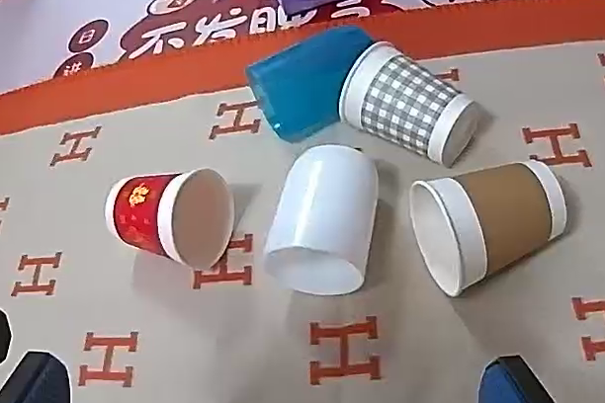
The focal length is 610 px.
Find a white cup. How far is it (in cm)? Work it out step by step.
Location: (322, 218)
Endpoints: (308, 293), (338, 145)
Apparent size = √((338 - 308)² + (293 - 145)²) = 151 px
Real size ≈ 10.5 cm
Distance = focal length · real size / apparent size = 610 · 10.5 / 151 = 42.4 cm
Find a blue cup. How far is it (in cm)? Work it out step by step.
Location: (302, 90)
Endpoints: (300, 40), (338, 121)
Apparent size = √((338 - 300)² + (121 - 40)²) = 89 px
Real size ≈ 7.4 cm
Distance = focal length · real size / apparent size = 610 · 7.4 / 89 = 50.7 cm
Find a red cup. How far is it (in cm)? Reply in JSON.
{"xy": [171, 205], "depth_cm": 41.2}
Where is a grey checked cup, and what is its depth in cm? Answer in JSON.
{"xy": [408, 105], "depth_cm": 42.7}
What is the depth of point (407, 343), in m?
0.38
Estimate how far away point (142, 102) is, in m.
0.61
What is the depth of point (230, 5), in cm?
68.1
